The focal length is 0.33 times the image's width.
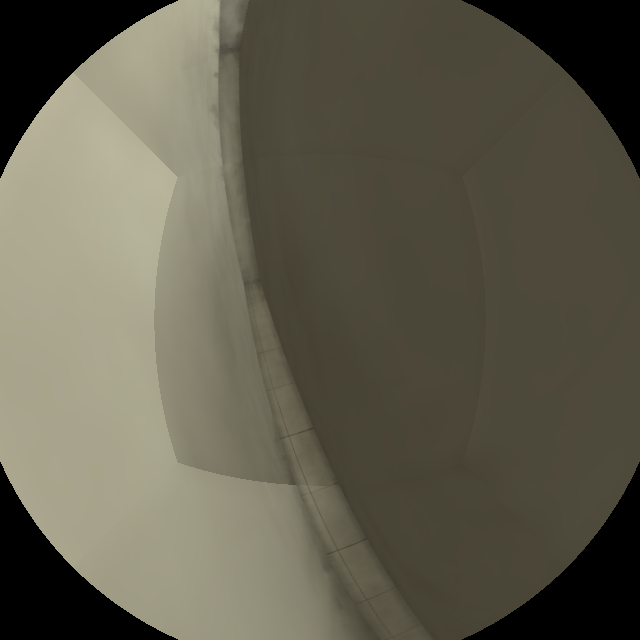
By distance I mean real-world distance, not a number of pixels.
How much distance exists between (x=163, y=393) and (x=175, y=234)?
9.37 inches

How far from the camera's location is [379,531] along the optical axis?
0.401m

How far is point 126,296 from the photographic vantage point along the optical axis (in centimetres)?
11.4

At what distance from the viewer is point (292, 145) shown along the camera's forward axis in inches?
11.88

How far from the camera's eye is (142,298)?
0.461 ft

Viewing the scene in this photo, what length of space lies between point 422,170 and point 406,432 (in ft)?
0.828

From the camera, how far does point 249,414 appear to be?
0.513 meters

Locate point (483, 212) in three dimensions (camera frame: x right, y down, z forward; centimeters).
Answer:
(8.7, -5.7, 7.8)

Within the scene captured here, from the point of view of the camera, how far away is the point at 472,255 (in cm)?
9.5

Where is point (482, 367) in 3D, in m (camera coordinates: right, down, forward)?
(0.103, 0.030, 0.103)

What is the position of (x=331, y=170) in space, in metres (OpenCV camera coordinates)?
(0.014, -0.182, 0.212)

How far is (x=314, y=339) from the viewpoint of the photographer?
520 millimetres

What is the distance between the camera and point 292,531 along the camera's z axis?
328 millimetres

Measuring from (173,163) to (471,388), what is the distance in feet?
1.593

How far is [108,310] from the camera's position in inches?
3.50

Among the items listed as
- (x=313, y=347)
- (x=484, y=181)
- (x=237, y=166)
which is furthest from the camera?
(x=237, y=166)

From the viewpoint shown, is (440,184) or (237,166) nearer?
(440,184)

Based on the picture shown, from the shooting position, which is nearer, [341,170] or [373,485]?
[341,170]

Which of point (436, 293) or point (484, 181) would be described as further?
point (436, 293)

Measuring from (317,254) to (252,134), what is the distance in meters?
0.976

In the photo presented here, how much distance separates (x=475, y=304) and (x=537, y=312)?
4.1 cm

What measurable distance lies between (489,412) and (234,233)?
253.0 cm

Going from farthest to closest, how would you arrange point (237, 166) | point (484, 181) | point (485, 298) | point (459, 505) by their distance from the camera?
point (237, 166) > point (459, 505) > point (485, 298) > point (484, 181)
